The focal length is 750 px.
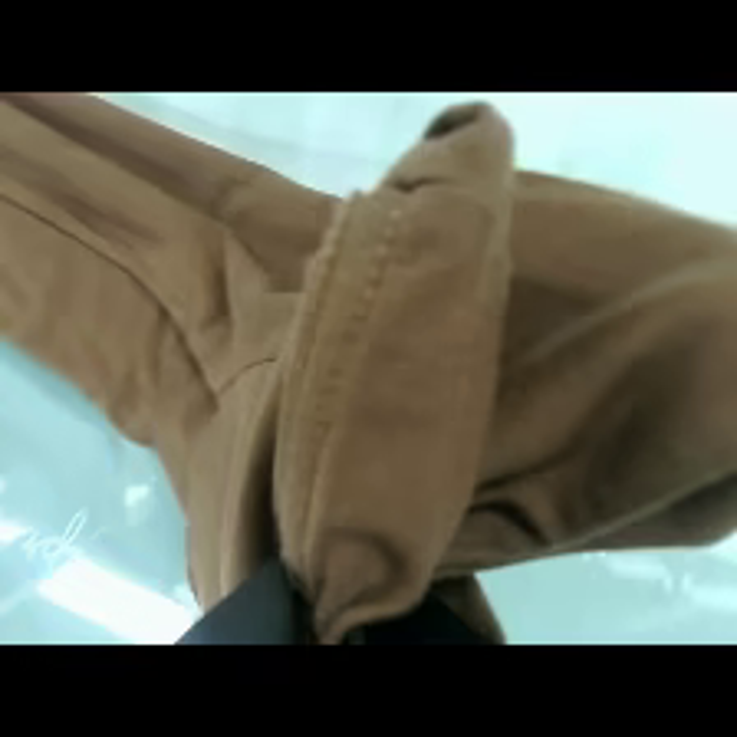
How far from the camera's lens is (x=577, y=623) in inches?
13.66

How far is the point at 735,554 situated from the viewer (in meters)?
0.316

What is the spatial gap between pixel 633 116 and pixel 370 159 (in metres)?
0.111

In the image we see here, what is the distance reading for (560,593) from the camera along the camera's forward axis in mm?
347

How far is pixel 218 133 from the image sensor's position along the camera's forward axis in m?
0.378

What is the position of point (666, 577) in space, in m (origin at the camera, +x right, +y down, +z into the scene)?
(0.150, 0.073, 0.328)

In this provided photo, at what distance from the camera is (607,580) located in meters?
0.338

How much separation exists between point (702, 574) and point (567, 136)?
19.2 centimetres

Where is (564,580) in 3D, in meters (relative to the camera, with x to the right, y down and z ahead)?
(0.112, 0.078, 0.346)

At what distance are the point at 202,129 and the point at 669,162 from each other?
21.8 centimetres

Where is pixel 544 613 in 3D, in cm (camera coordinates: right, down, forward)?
(10.5, 9.5, 35.2)

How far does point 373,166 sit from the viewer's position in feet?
1.137

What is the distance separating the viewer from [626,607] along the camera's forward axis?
33.7 centimetres

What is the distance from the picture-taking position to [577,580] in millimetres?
343

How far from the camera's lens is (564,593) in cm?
34.7
